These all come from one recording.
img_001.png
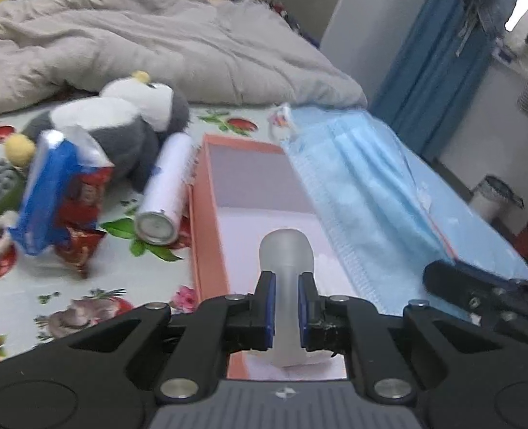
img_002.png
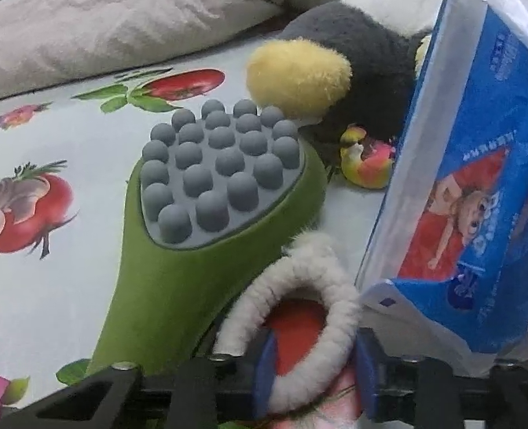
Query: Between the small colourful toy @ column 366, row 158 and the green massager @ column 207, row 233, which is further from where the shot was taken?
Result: the small colourful toy
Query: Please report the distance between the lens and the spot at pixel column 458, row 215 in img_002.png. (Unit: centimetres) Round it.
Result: 13cm
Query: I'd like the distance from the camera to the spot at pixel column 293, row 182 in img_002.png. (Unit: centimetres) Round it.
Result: 20cm
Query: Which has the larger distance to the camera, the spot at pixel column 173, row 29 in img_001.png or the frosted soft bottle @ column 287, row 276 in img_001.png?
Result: the spot at pixel column 173, row 29 in img_001.png
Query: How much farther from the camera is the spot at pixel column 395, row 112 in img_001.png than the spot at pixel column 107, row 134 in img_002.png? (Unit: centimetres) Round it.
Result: 218cm
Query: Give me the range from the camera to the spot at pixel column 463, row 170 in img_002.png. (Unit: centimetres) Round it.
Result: 13cm
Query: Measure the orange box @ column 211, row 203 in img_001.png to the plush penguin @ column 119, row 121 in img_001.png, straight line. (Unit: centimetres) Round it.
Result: 20cm
